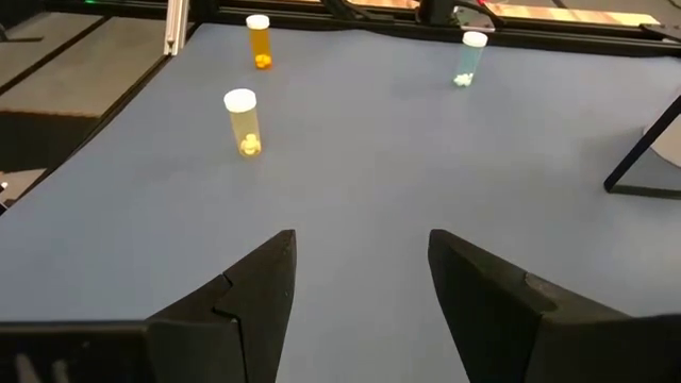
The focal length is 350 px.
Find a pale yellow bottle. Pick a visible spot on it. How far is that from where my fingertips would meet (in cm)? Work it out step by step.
Where the fingertips would meet: pixel (371, 248), depth ≈ 10.9 cm
Pale yellow bottle: pixel (239, 99), depth ≈ 30.2 cm
Ahead = object depth - fingertip depth = 30.2 - 10.9 = 19.3 cm
Right of the fingertips ≈ -9.7 cm
Down from the fingertips ≈ -9.7 cm
Distance = √(ahead² + right² + down²) = √(19.3² + (-9.7)² + (-9.7)²) = 23.7 cm
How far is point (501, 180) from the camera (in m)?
0.325
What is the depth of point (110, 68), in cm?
178.7
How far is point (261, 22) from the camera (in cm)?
41.7
